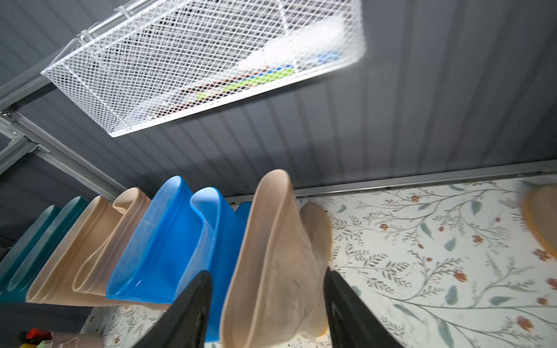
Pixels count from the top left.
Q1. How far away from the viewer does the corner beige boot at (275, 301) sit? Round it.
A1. 18 centimetres

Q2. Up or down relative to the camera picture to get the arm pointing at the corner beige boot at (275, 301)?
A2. down

